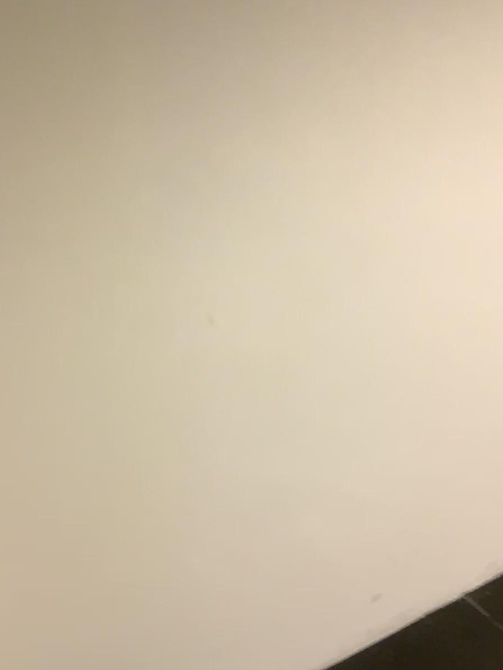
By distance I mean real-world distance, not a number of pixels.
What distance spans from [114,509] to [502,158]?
39.6 inches

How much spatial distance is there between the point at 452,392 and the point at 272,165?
2.48ft

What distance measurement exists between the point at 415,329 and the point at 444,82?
0.49 m

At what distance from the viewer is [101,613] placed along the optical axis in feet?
5.30

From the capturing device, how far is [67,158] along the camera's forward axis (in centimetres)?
124

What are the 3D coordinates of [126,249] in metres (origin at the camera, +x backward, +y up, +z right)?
(-1.36, 0.13, -0.19)

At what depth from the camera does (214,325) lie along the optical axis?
1.51 meters

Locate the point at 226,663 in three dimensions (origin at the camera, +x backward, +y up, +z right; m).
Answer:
(-1.87, -0.68, -0.05)

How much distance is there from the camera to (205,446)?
1608 mm

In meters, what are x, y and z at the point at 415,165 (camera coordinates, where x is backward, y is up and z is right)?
(-1.64, 0.31, 0.30)

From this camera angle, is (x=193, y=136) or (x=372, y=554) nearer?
(x=193, y=136)

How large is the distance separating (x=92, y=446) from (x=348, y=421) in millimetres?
566

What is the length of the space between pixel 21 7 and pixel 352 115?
607 mm

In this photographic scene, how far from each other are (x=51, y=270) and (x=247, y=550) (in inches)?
30.1

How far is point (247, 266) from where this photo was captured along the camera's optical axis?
1507 millimetres

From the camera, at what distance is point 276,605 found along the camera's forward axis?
190 centimetres

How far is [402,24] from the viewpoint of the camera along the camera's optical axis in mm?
1498

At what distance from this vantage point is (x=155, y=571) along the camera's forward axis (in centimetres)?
166

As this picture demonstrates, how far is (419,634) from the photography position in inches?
82.8
